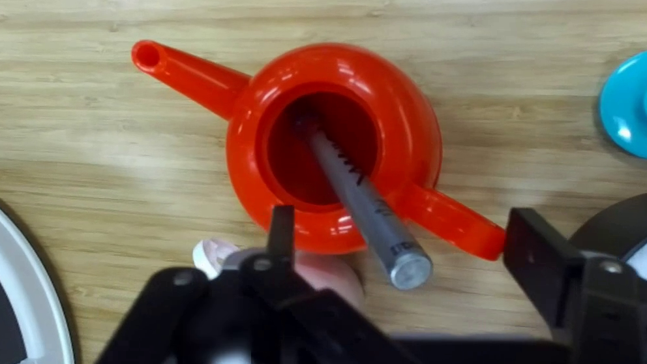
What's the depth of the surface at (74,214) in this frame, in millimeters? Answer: 333 mm
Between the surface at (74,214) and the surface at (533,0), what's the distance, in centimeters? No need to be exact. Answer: 32 cm
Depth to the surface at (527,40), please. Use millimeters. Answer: 265 mm
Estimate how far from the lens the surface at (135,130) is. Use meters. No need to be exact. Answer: 0.32 m
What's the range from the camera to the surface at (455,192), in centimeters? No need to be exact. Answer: 28 cm
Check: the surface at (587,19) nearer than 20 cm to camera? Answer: no
